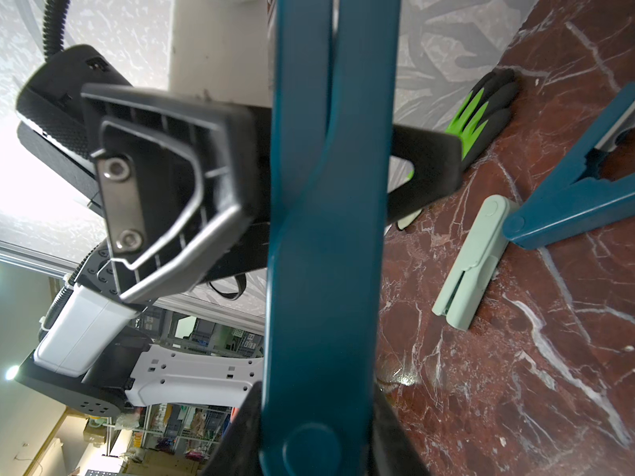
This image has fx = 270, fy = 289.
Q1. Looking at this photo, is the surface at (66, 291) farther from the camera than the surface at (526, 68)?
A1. no

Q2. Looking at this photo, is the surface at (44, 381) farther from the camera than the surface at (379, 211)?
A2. yes

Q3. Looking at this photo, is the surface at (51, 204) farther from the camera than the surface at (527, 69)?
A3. yes

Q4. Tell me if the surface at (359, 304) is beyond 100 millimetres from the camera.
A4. no

